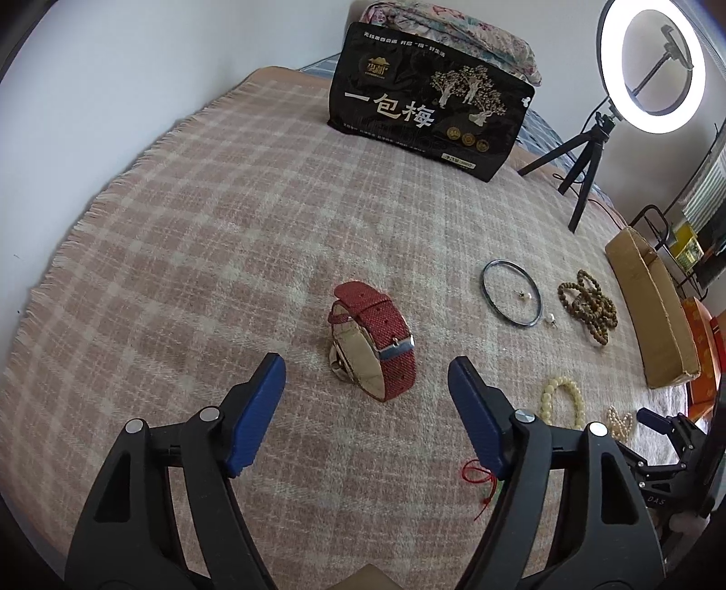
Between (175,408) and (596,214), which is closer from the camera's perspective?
(175,408)

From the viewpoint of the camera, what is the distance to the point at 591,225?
0.386m

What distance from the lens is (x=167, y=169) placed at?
0.214m

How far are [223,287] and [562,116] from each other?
6.363 feet

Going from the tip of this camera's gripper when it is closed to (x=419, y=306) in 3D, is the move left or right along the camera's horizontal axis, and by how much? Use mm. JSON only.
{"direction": "right", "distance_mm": 40}

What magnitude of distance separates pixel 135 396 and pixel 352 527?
146 mm

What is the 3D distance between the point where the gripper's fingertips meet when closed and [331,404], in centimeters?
4.0

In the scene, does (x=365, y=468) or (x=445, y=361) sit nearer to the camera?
(x=365, y=468)

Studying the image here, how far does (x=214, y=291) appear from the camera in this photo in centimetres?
16.5

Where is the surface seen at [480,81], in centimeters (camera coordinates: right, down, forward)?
(13.7, -24.1, 24.2)

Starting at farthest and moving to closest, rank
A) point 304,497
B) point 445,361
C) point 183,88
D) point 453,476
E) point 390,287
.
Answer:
1. point 183,88
2. point 390,287
3. point 445,361
4. point 453,476
5. point 304,497

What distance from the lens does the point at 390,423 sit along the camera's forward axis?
0.489 feet

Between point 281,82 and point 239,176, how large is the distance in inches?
12.26

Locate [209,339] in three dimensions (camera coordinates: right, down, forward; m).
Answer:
(-0.093, 0.032, 0.149)

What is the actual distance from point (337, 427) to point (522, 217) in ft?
1.045

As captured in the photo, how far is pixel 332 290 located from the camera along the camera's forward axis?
0.187m

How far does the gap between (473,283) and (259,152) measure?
0.245 meters

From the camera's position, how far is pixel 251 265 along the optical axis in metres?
0.183

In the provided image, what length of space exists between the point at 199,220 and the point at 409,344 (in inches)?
7.22

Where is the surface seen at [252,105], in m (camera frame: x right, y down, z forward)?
(-0.160, -0.260, 0.319)

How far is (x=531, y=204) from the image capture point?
0.341 metres

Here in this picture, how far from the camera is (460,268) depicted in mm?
227

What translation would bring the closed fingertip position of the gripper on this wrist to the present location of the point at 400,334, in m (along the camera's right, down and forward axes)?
(0.017, -0.013, -0.007)

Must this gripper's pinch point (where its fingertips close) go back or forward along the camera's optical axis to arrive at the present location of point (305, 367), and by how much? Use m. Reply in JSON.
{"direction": "forward", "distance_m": 0.025}

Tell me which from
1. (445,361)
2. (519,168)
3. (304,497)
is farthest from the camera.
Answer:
(519,168)

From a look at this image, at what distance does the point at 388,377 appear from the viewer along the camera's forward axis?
12.2 cm
